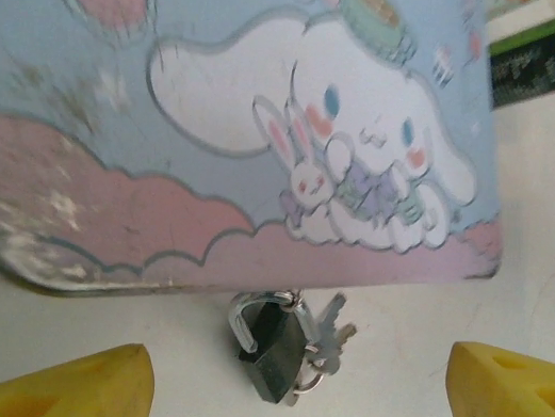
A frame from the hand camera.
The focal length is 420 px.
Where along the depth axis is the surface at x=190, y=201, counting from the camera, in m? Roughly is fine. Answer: 0.08 meters
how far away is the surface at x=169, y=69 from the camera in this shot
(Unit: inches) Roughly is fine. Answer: 3 inches
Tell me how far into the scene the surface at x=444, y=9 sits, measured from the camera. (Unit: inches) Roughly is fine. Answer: 6 inches
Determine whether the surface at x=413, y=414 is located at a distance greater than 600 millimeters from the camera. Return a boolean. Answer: False
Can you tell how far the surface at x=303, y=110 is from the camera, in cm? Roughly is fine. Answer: 10 centimeters
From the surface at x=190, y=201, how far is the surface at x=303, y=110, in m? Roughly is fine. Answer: 0.04 meters
